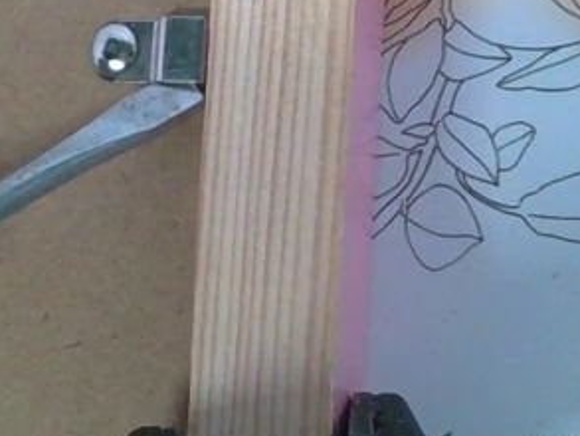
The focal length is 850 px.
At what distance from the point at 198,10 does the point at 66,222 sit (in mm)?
31

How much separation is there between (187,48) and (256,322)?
0.031 metres

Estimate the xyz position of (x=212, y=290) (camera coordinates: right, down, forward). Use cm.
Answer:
(-0.8, 0.7, 8.7)

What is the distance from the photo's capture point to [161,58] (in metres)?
0.095

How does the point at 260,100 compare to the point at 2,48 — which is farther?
the point at 2,48

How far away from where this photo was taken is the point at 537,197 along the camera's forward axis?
0.099 m

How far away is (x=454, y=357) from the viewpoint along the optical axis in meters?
0.102

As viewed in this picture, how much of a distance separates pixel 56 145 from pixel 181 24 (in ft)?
0.067

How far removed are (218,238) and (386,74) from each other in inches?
1.24

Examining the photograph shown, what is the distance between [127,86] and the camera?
0.338ft

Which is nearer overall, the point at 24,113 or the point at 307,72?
the point at 307,72

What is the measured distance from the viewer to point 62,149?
0.318 ft

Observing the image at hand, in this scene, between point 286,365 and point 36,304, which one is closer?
point 286,365

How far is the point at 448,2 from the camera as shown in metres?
0.101

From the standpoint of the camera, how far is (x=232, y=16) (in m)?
0.086

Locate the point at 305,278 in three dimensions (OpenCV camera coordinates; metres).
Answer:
(0.001, 0.006, 0.085)

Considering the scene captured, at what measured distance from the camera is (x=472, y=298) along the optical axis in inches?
3.98

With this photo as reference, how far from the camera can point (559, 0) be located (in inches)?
3.86

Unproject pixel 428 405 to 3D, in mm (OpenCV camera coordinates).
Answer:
(16, 22, 103)

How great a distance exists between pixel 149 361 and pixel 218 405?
20 mm

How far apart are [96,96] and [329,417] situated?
48 millimetres
